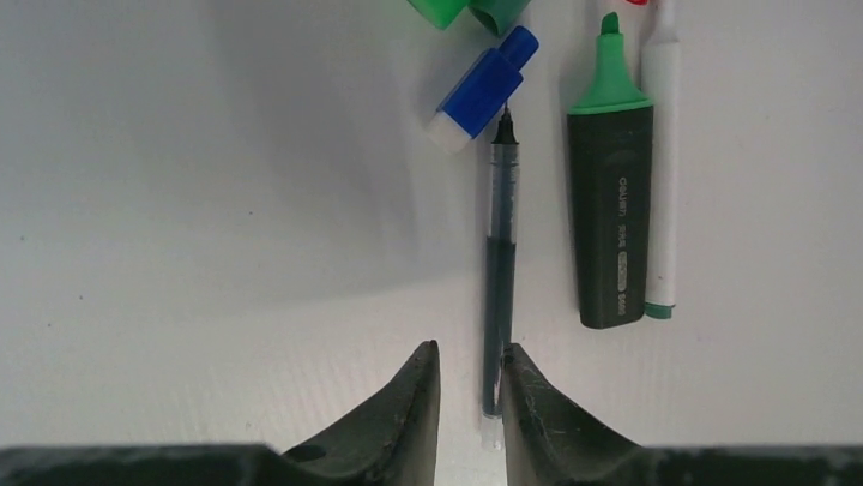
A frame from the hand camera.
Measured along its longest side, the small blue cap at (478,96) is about 3 centimetres.
